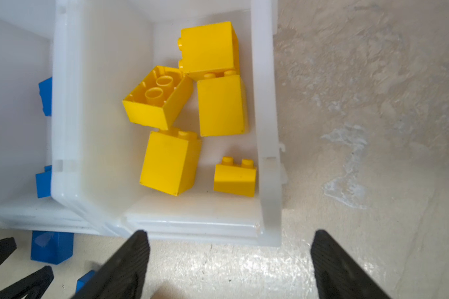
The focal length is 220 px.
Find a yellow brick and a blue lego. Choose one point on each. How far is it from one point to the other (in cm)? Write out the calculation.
Yellow brick: at (208, 43), depth: about 16.2 cm
Blue lego: at (53, 244), depth: about 20.7 cm
Offset in the image plane: about 22.1 cm
Depth offset = 20.7 - 16.2 = 4.5 cm
Distance = sqrt(offset in the image plane^2 + depth offset^2) = sqrt(22.1^2 + 4.5^2) = 22.6 cm
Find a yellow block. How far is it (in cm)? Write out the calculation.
Pixel: (153, 103)
Edges: (141, 81), (177, 116)
Apparent size = sqrt((177 - 141)^2 + (116 - 81)^2) = 50 px
Physical size: about 3.8 cm
Depth = focal length * physical size / apparent size = 220 * 3.8 / 50 = 16.7 cm
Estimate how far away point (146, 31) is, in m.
0.194
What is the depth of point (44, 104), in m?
0.211
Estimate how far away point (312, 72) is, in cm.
17.8
